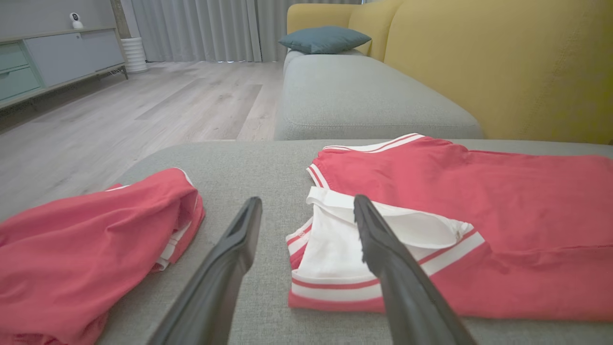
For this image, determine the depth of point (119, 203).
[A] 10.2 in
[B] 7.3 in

[B] 7.3 in

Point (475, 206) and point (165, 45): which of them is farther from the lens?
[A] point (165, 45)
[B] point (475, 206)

[A] point (165, 45)

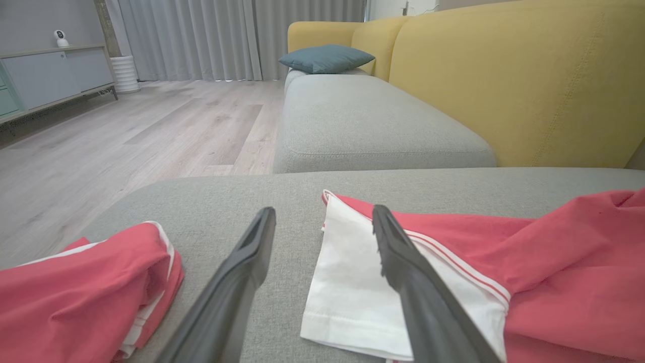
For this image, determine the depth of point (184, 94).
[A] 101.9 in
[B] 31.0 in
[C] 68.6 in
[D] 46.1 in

[A] 101.9 in

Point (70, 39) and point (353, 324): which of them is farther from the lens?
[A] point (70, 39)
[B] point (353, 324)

[A] point (70, 39)

